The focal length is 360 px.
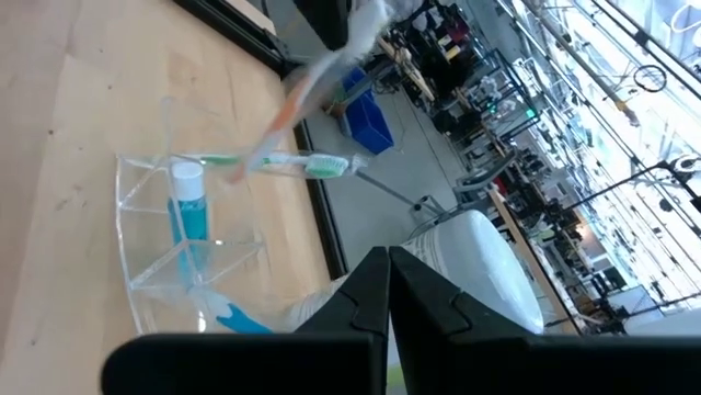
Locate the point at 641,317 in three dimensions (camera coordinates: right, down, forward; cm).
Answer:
(250.5, 101.6, 303.4)

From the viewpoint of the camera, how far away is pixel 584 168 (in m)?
3.967

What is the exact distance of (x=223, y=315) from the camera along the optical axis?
0.705 feet

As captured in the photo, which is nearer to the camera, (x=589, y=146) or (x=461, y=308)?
(x=461, y=308)

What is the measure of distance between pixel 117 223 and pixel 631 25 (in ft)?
15.084

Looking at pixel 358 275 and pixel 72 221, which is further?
pixel 72 221

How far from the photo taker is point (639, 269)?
338.7 centimetres

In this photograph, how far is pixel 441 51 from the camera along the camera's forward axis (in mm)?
4141

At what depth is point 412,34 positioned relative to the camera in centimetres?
385.0

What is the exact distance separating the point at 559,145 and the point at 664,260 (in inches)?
62.20

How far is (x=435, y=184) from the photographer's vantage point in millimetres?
4283

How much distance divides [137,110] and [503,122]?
473.5 cm

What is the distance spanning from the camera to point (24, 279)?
0.692 ft

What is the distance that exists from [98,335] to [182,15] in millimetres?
432

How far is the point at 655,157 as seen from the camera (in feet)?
11.409

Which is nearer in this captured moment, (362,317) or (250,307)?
(362,317)

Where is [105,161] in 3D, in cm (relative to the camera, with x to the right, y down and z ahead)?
(-20.3, -3.1, 29.0)

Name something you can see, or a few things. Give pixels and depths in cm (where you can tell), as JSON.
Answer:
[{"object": "green toothbrush", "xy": [325, 166]}, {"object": "handle", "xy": [283, 108]}, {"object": "teal toothpaste tube", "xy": [188, 211], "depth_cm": 25.3}]
